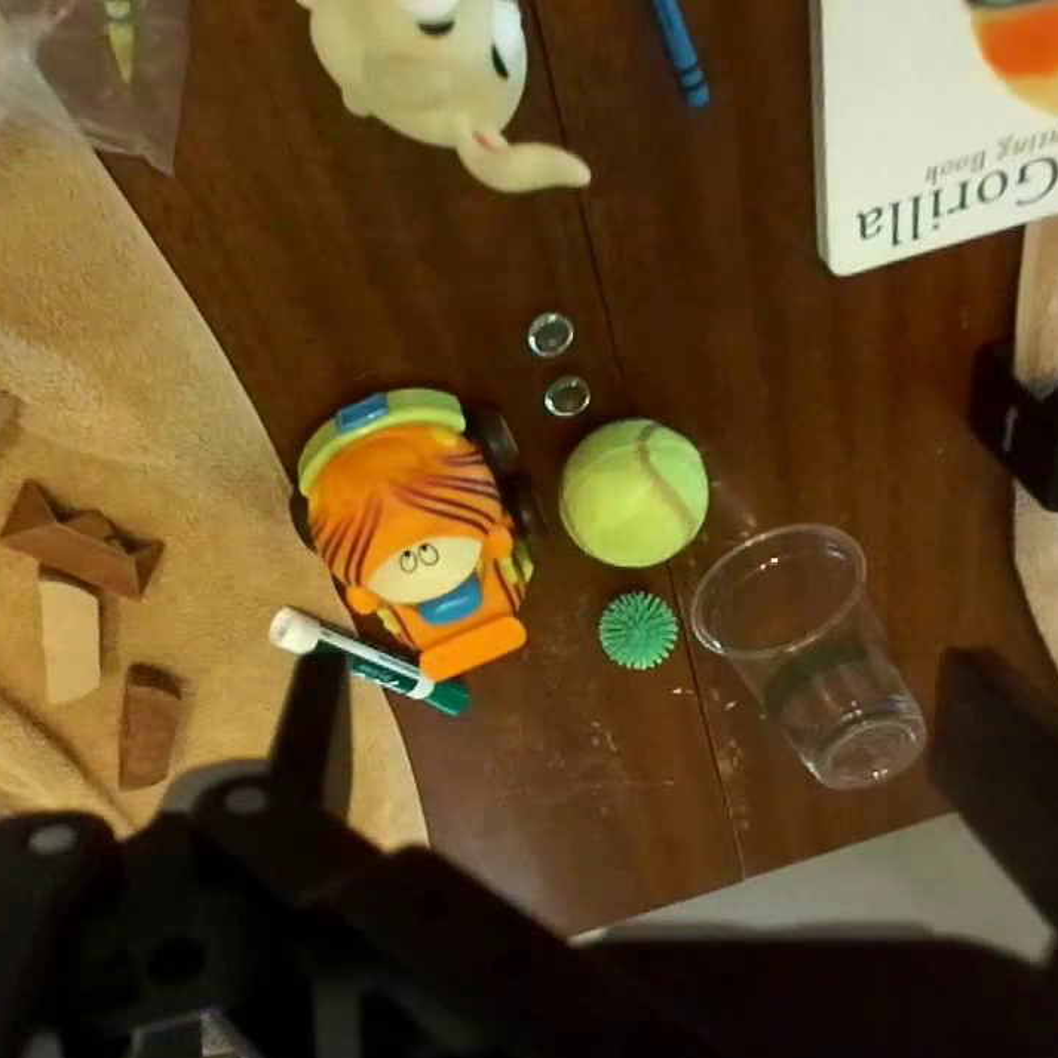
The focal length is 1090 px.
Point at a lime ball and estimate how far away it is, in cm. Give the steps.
Location: (631, 494)
Edges: (560, 494), (708, 494)
Apparent span = 708 - 560 = 148 px
Actual span ≈ 6.1 cm
Depth = focal length × actual span / apparent span = 1090 × 6.1 / 148 = 44.9 cm
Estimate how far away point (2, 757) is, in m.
0.503
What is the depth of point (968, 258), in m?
0.459
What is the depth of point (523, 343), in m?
0.446
